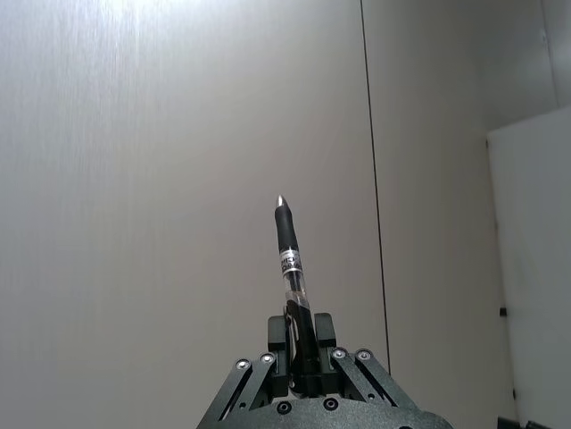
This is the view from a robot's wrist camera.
the point at (262, 239) vs the point at (347, 148), which is further away
1: the point at (347, 148)
2: the point at (262, 239)
Answer:
1
Give the 3D distance separating the point at (407, 259) and the point at (348, 140).
1: 6.3 in
2: 9.4 in
Answer:
2
Give me the direct distance from the point at (106, 240) to the point at (282, 371).
1: 16.8 in
2: 7.5 in
3: 25.2 in
4: 11.3 in
Answer:
4
Guess how far the point at (407, 259) is from the lens.
1: 43.4 in
2: 25.0 in
Answer:
2
what depth is the point at (282, 371) at
1: 24.2 in
2: 5.7 in
3: 11.8 in
4: 49.6 in
Answer:
2
How far off is the point at (517, 142) from whoever took this picture?
1: 33.6 in
2: 114.8 in
3: 62.1 in
Answer:
1
